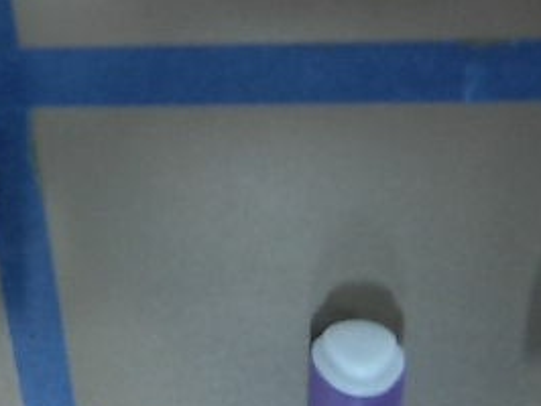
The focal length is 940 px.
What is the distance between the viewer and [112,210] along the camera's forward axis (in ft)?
0.507

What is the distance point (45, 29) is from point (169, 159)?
2.8 centimetres

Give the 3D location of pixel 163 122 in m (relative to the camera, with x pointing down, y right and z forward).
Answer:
(-0.013, -0.017, 0.146)

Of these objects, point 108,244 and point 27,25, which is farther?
point 108,244

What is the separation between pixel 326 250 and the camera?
0.520ft

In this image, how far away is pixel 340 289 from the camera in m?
0.163

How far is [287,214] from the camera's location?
0.508 feet

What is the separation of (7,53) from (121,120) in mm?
20

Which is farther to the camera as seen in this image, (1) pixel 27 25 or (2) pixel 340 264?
(2) pixel 340 264

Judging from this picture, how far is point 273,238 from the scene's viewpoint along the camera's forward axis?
15.7cm

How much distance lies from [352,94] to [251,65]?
0.016 meters

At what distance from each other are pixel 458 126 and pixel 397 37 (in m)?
0.018

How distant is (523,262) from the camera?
0.159m

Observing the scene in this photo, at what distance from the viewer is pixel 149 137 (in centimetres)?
14.7

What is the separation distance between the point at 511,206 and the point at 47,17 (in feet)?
0.256

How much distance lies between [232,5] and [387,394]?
0.069 m

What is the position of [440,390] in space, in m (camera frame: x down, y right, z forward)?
(0.034, 0.030, 0.174)

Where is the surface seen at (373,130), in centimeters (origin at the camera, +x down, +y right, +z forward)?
(-1.1, 1.6, 14.7)

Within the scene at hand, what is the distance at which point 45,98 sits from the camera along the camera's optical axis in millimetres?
144

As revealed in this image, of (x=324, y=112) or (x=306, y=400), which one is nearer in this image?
(x=324, y=112)

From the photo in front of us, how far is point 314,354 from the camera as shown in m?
0.161
